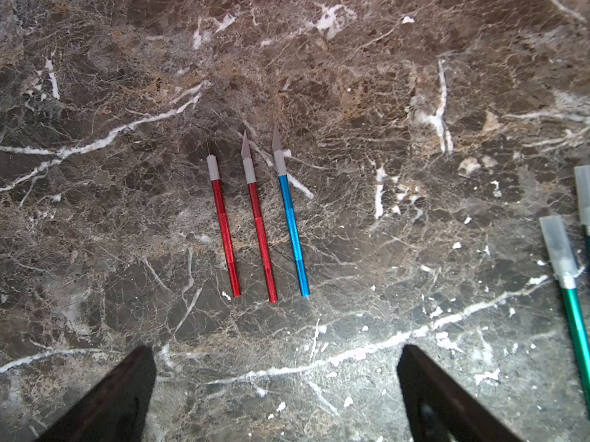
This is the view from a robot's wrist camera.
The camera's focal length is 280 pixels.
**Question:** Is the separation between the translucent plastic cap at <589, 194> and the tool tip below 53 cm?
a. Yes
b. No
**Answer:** a

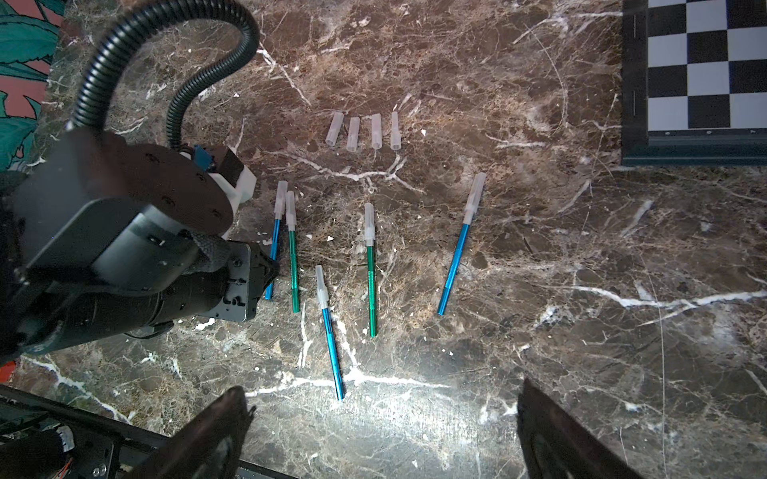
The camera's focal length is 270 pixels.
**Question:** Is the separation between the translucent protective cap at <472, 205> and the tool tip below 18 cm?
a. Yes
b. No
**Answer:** b

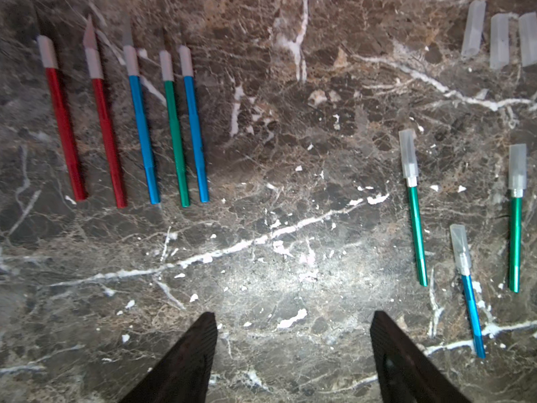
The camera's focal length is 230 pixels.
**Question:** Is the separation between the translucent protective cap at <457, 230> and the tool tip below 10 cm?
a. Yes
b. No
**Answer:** b

